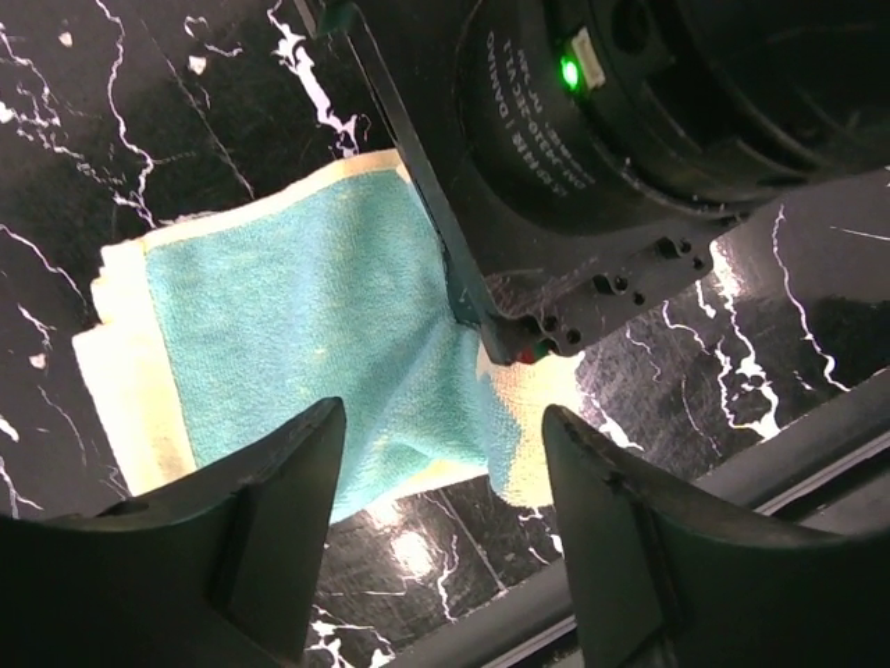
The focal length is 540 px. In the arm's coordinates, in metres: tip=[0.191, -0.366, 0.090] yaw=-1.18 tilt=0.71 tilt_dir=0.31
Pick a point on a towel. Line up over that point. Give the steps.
Towel: at (288, 299)
Where the gripper would land: (430, 366)
Offset right in the image ≈ -0.055 m
Offset up in the image ≈ 0.024 m
Image right, in the arm's axes = (cos(yaw), sin(yaw)) = (cos(-1.18), sin(-1.18)) = (0.381, -0.925)
Image up, in the arm's axes = (-sin(yaw), cos(yaw)) = (0.925, 0.381)
Move = offset right × image right + offset up × image up = -0.055 × (0.381, -0.925) + 0.024 × (0.925, 0.381) = (0.001, 0.060) m
New position = tip + move = (0.191, -0.366) + (0.001, 0.060) = (0.192, -0.306) m
Distance to move = √(0.001² + 0.060²) = 0.060 m
Lined up already (within 0.02 m)? 0.060 ≥ 0.02, so no
